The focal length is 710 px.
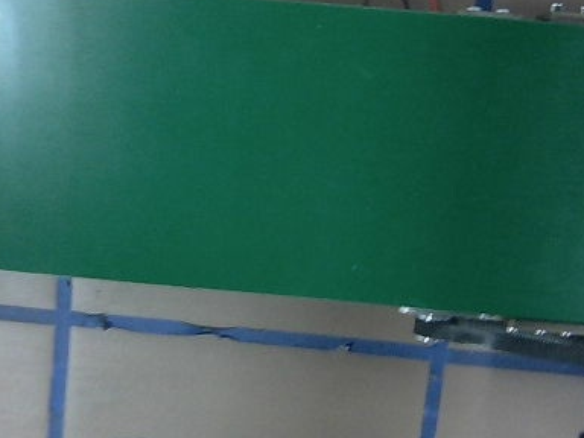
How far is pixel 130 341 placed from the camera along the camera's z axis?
45.2 centimetres

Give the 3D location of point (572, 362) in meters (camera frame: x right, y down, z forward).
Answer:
(0.150, 0.077, 0.378)

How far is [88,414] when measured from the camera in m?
0.462

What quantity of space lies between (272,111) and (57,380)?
0.778 feet

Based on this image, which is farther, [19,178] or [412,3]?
[412,3]

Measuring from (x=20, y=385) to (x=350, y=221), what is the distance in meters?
0.251

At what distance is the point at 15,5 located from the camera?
1.135ft

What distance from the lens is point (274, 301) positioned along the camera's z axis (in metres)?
0.444

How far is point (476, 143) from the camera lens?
34.9cm

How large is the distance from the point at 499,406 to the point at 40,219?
300 millimetres

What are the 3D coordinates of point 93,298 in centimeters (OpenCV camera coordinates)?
(-12.4, 5.0, 44.8)

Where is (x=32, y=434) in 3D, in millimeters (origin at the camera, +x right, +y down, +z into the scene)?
(-168, 139, 466)

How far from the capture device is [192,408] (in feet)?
1.506

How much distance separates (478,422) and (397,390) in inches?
2.20

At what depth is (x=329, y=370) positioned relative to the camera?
1.480 ft

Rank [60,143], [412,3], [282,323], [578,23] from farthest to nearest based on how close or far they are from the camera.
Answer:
[282,323], [412,3], [60,143], [578,23]

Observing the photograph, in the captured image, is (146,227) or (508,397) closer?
(146,227)

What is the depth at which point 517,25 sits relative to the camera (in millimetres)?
337

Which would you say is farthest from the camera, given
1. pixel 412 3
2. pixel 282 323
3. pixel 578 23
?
pixel 282 323

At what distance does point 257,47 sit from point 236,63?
0.51 inches

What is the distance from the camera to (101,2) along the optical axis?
344 millimetres

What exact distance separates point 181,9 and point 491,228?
0.189 metres

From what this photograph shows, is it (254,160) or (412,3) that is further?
(412,3)
